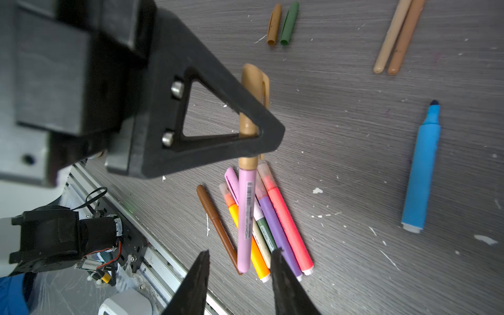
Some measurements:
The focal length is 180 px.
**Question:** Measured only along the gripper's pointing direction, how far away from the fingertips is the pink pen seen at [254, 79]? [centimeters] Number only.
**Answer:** 4.7

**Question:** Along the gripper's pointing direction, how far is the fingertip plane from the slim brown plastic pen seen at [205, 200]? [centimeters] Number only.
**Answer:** 16.2

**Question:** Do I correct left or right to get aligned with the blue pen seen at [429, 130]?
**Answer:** right

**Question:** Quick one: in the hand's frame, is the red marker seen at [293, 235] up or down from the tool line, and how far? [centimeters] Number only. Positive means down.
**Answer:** 8.3

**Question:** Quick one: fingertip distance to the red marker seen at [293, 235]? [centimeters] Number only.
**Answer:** 13.6

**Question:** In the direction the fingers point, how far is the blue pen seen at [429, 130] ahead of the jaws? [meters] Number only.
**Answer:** 0.098

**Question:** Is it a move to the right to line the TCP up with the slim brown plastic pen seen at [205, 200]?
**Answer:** no

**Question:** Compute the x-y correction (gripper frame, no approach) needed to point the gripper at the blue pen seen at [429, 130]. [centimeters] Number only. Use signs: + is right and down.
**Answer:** [18.2, -3.5]

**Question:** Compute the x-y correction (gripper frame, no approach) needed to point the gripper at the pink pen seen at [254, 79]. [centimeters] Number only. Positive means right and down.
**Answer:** [0.9, -8.0]

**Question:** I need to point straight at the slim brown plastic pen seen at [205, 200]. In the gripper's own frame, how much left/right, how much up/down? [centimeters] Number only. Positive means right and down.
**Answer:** [-5.4, 9.4]

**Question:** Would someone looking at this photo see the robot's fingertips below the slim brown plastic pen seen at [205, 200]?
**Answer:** yes

